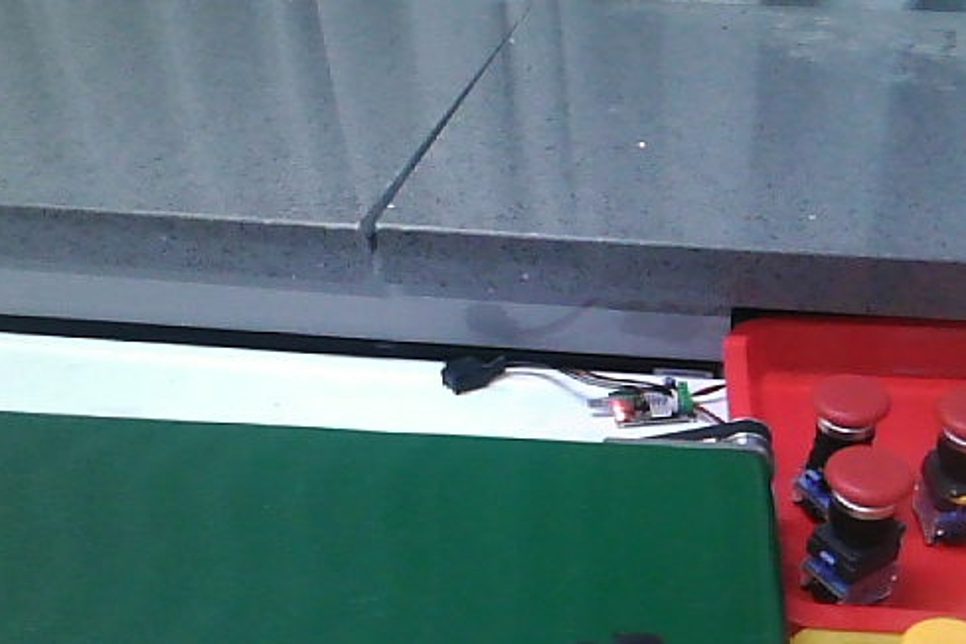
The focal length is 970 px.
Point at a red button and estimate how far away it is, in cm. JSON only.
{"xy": [848, 400], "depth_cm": 46.4}
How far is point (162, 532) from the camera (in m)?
0.398
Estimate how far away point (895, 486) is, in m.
0.414
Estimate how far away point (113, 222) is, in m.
0.592
